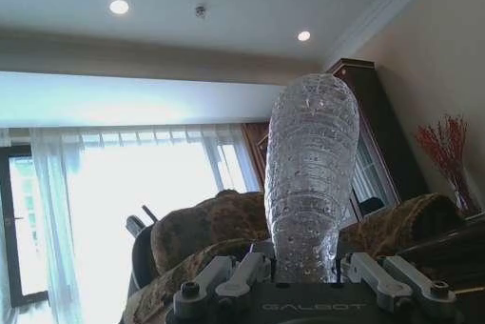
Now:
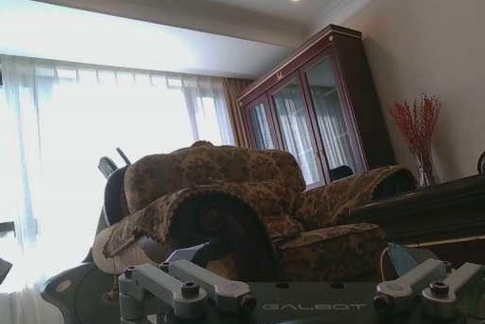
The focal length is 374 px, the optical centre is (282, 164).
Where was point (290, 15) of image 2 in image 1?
[300, 55]
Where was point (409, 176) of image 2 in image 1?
[448, 204]
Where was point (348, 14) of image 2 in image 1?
[358, 46]
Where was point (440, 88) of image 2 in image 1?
[464, 107]
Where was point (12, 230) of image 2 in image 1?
[46, 299]
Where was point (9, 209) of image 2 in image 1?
[43, 278]
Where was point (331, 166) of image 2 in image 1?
[360, 199]
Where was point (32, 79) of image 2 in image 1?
[59, 148]
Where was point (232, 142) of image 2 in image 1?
[257, 188]
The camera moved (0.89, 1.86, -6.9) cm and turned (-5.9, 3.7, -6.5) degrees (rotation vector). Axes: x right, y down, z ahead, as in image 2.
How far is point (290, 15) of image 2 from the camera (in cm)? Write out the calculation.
Same point in image 1: (300, 55)
Lens distortion: small
Without the rotation = (300, 55) rotated by (5.9, -3.7, 6.5) degrees = (291, 14)
Shift in x = 291 − 290 = 1 px, too small to triangulate
Estimated depth ≈ 368.0 cm
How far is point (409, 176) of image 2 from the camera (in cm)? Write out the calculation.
Same point in image 1: (448, 204)
Lens distortion: small
Without the rotation = (448, 204) rotated by (5.9, -3.7, 6.5) degrees = (415, 181)
Shift in x = 415 − 409 = 6 px, too small to triangulate
Estimated depth ≈ 165.9 cm
